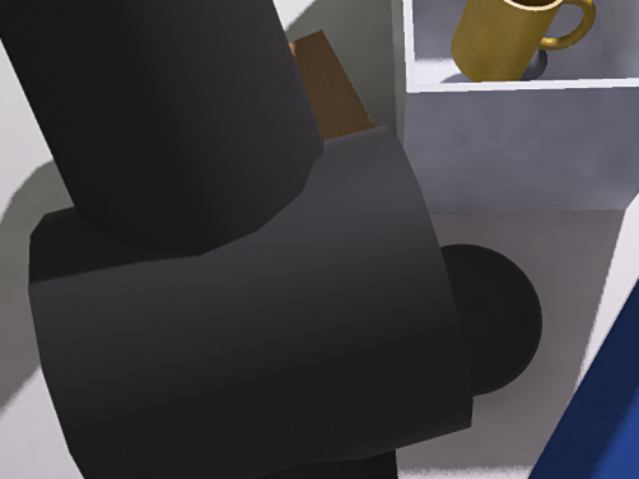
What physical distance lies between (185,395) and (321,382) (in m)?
0.036

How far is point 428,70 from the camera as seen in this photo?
31.47 inches

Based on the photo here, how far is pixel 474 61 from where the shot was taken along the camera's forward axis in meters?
0.720

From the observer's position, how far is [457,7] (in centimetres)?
81.9

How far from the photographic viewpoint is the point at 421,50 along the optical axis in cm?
80.7

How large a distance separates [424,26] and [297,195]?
61.0cm

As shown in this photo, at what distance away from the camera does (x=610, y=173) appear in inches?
26.48

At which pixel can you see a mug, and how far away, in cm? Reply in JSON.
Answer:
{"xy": [509, 27], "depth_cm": 67.0}

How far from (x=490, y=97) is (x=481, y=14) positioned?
149 millimetres

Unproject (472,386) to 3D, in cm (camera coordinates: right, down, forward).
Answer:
(12.4, 11.8, 68.5)

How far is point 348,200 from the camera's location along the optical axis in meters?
0.239

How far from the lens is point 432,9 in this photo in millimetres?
820

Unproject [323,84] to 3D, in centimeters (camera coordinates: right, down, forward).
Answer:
(0.4, -12.6, 71.6)

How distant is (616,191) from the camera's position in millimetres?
708

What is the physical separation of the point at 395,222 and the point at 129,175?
7.2 centimetres
